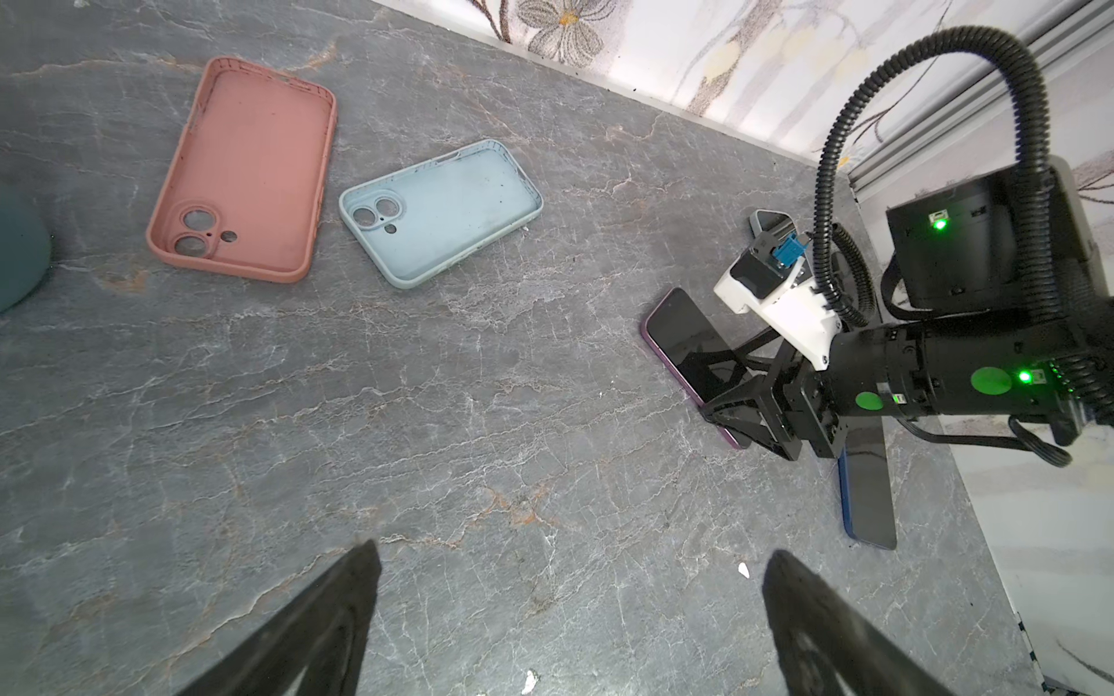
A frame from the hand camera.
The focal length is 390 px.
### The arm nudges the purple-edged phone at (689, 340) directly toward the blue-edged phone at (867, 495). In which image direction does the purple-edged phone at (689, 340) move, right or left?
right

### For a viewer looking at a mirror reflection of this photo, which item sits on the left-hand side, the purple-edged phone at (689, 340) or the blue-edged phone at (867, 495)?
the blue-edged phone

### Pulling a blind down over this picture from the top, which disappears first: the blue-edged phone at (867, 495) or the purple-edged phone at (689, 340)?
the purple-edged phone

